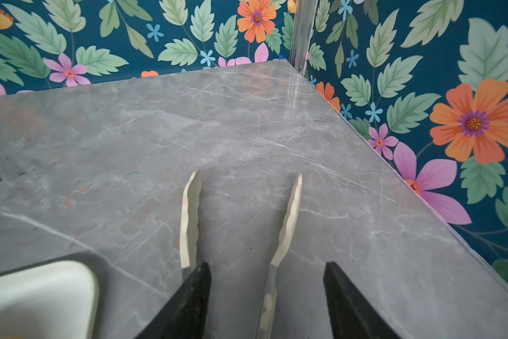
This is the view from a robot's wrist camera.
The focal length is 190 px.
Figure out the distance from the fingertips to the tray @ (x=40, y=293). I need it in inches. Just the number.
7.5
